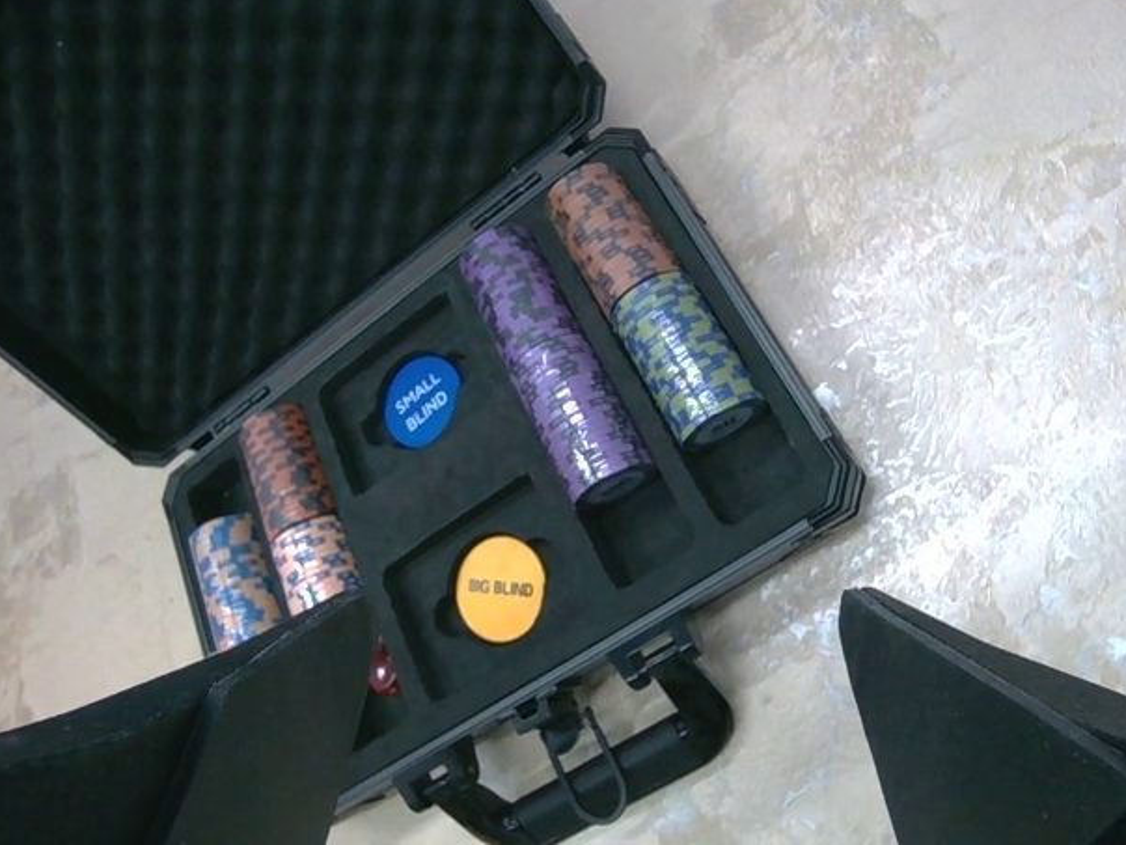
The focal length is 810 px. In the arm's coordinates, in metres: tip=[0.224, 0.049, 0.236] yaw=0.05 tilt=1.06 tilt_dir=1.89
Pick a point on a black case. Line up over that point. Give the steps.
Black case: at (179, 155)
Where the gripper would land: (842, 617)
Error right in the picture: about -0.279 m
Error up in the picture: about 0.223 m
Picture right, in the arm's axes = (cos(yaw), sin(yaw)) = (cos(0.05), sin(0.05)) = (0.999, 0.050)
Picture up, in the arm's axes = (-sin(yaw), cos(yaw)) = (-0.050, 0.999)
Move = error right * picture right + error up * picture up = -0.279 * (0.999, 0.050) + 0.223 * (-0.050, 0.999) = (-0.290, 0.209) m
Goal = tip + move = (0.224, 0.049) + (-0.290, 0.209) = (-0.066, 0.258) m
Distance to move = sqrt((-0.290)^2 + 0.209^2) = 0.357 m
Lined up before moving (within 0.02 m)? 0.357 >= 0.02, so no
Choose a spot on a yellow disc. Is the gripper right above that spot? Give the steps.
Yellow disc: at (498, 573)
Where the gripper would land: (842, 617)
Error right in the picture: about -0.149 m
Error up in the picture: about 0.021 m
Picture right, in the arm's axes = (cos(yaw), sin(yaw)) = (cos(0.05), sin(0.05)) = (0.999, 0.050)
Picture up, in the arm's axes = (-sin(yaw), cos(yaw)) = (-0.050, 0.999)
Move = error right * picture right + error up * picture up = -0.149 * (0.999, 0.050) + 0.021 * (-0.050, 0.999) = (-0.150, 0.014) m
Goal = tip + move = (0.224, 0.049) + (-0.150, 0.014) = (0.074, 0.063) m
Distance to move = sqrt((-0.150)^2 + 0.014^2) = 0.151 m
Lined up (within 0.02 m)? 0.151 >= 0.02, so no
